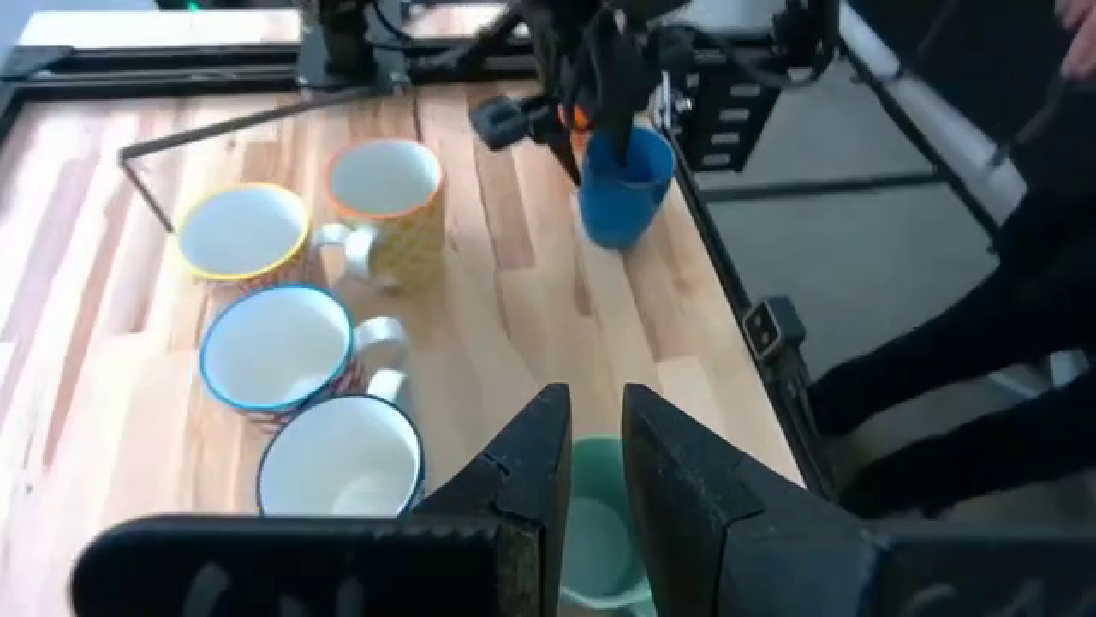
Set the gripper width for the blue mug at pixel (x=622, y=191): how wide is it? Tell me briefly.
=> About 7.7 cm across.
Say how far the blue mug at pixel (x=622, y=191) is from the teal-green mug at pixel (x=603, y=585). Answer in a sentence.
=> I get 31.9 cm.
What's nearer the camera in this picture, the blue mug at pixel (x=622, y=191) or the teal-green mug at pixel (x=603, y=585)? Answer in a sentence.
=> It's the teal-green mug.
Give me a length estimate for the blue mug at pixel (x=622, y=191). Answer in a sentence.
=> It comes to about 11.7 cm.
